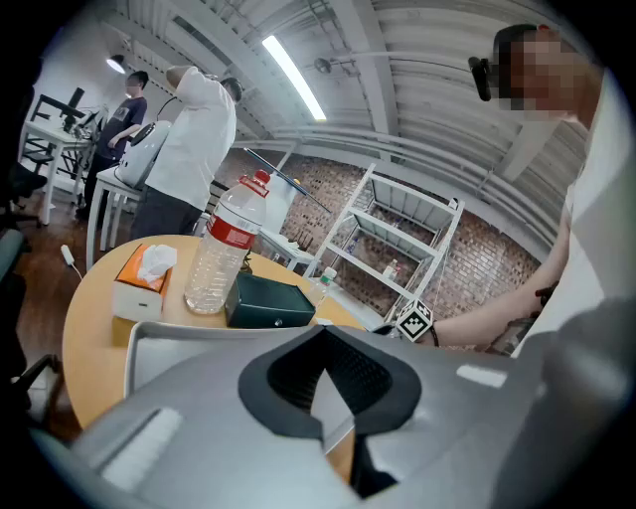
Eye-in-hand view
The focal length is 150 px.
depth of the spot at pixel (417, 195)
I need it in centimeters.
123.7 centimeters
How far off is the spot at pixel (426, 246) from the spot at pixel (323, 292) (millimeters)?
1133 millimeters
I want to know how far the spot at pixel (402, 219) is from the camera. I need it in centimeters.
186.7 centimeters
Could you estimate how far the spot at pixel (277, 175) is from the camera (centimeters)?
44.6 centimeters
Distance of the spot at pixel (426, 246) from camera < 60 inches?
yep
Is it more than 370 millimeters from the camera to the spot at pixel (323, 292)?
yep
